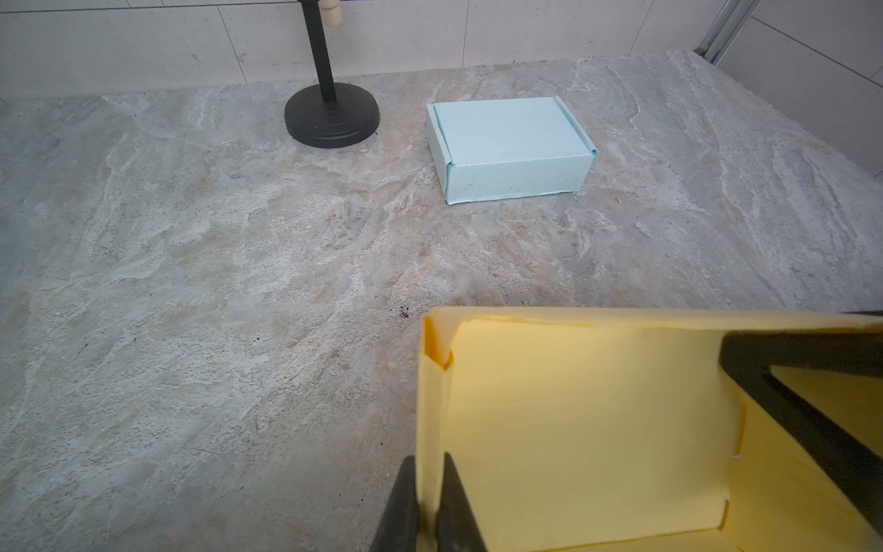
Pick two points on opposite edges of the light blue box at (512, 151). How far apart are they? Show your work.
True size: about 11.2 cm
Opposite edges: (508, 99), (517, 197)
Size in the image = sqrt((517 - 508)^2 + (197 - 99)^2) = 98 px
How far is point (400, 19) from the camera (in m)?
0.445
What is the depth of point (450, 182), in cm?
30.5
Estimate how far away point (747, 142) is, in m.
0.405
